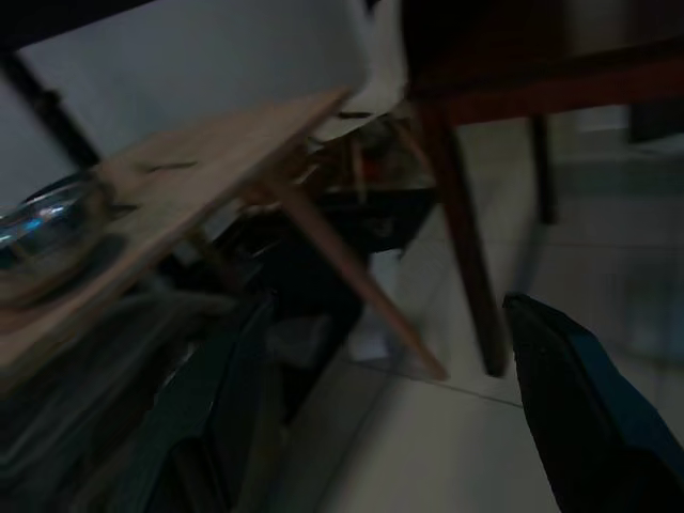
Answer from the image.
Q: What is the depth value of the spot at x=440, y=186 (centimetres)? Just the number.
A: 67.2
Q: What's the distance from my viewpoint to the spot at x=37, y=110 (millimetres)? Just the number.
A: 907
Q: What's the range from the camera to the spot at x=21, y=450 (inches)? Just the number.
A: 26.6
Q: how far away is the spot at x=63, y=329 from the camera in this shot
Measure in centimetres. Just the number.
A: 40.1
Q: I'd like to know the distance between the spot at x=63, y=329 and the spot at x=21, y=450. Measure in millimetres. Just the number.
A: 439
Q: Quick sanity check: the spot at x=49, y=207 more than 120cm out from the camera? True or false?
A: false
